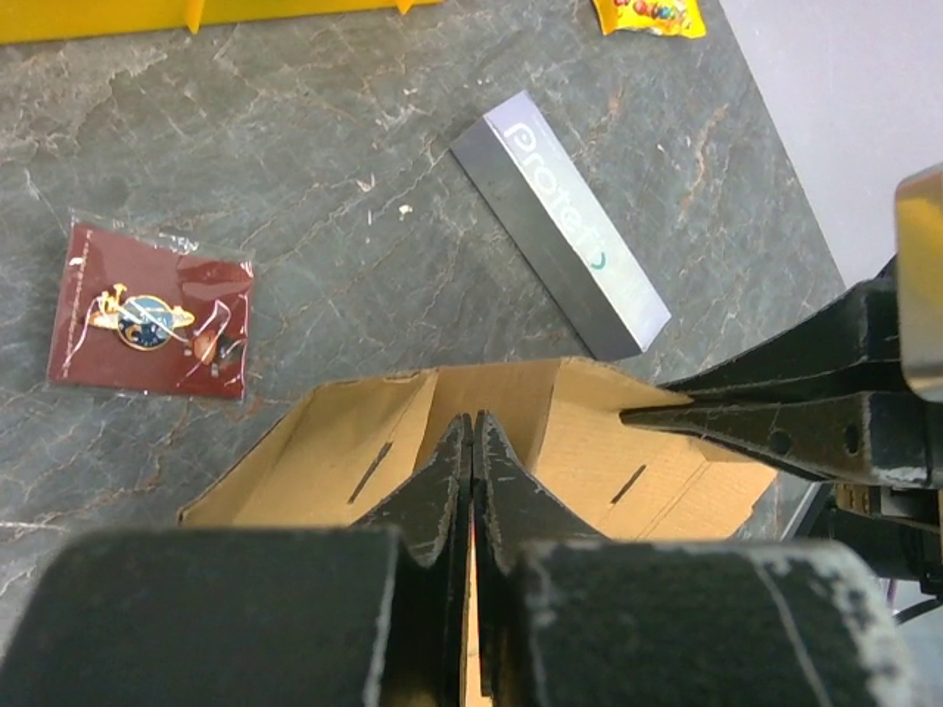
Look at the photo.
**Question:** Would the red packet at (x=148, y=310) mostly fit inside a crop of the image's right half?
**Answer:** No.

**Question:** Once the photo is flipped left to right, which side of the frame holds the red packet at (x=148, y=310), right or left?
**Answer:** Right.

